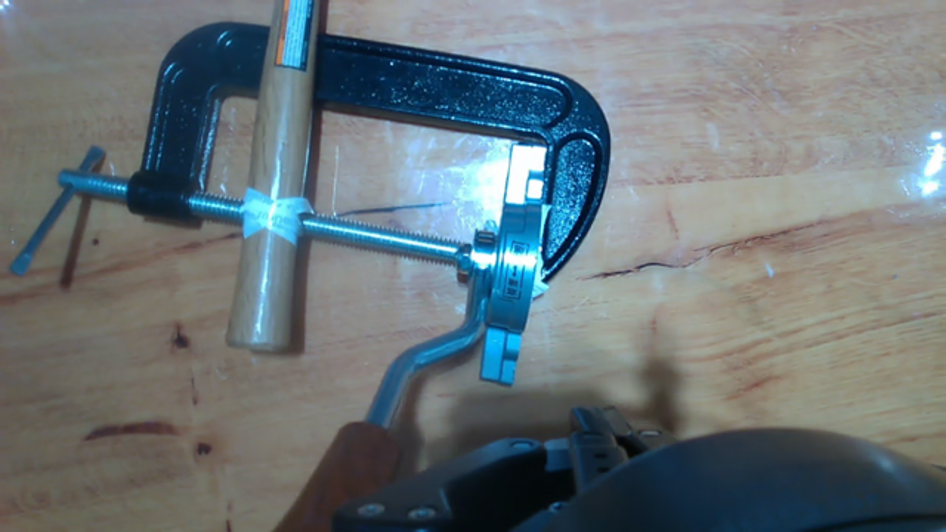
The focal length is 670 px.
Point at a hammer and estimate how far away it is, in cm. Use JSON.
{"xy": [274, 204], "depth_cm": 39.8}
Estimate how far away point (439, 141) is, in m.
0.447
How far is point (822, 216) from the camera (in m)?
0.442
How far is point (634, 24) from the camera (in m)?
0.445
